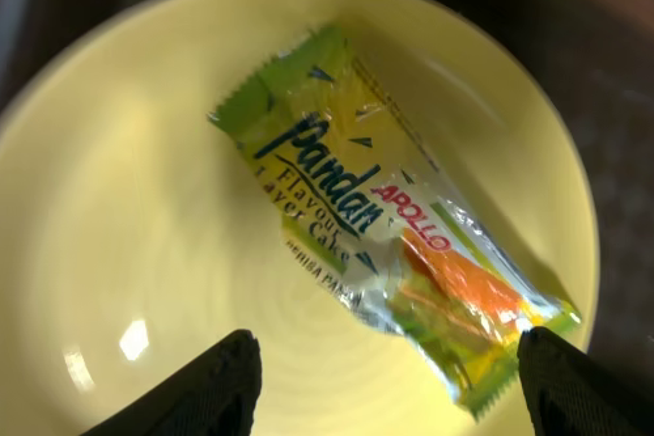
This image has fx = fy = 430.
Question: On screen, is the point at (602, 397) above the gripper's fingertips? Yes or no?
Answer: no

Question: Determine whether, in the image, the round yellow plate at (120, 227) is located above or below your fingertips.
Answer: above

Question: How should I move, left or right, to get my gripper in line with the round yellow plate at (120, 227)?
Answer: left

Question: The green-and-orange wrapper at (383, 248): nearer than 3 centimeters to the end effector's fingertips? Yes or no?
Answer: no

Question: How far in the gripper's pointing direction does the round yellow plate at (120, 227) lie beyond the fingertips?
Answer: 37 millimeters

